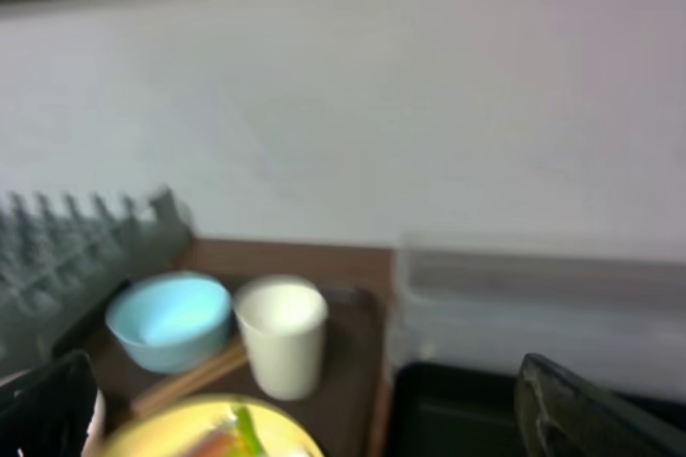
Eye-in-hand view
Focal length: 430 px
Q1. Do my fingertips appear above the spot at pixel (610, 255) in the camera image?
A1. No.

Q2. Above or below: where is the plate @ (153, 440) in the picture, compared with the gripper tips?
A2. Below.

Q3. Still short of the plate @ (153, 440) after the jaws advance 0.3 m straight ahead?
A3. No.

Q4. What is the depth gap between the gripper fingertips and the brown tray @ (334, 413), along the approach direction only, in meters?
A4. Around 0.196 m.

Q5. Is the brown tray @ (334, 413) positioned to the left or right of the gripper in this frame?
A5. Right.

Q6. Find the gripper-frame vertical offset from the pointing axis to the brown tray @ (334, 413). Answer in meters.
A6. 0.219 m down.

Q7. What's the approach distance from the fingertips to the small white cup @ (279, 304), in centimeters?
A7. Around 26.3 cm.

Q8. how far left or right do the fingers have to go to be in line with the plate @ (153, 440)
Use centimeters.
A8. 11.9 cm left.

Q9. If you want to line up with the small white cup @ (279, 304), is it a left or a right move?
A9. Left.

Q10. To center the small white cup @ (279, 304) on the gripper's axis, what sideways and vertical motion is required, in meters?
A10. 0.021 m left / 0.153 m down.

